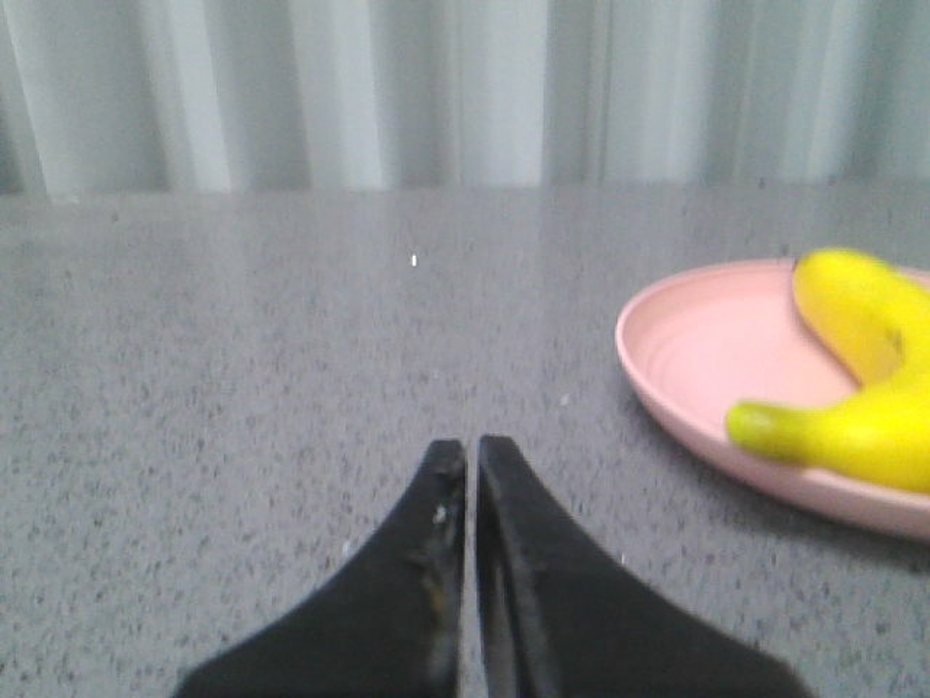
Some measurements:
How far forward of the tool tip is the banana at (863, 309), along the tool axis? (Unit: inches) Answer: 7.2 inches
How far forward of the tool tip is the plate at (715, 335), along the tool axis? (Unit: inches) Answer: 9.2 inches
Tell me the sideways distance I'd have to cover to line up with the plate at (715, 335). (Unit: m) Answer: Right: 0.128 meters
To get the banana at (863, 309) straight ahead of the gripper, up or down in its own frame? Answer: Down
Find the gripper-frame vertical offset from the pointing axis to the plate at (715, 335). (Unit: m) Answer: Down: 0.061 meters
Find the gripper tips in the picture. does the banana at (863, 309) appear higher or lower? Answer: Higher
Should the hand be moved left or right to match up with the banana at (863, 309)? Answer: Right
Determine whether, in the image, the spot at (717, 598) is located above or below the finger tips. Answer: Below
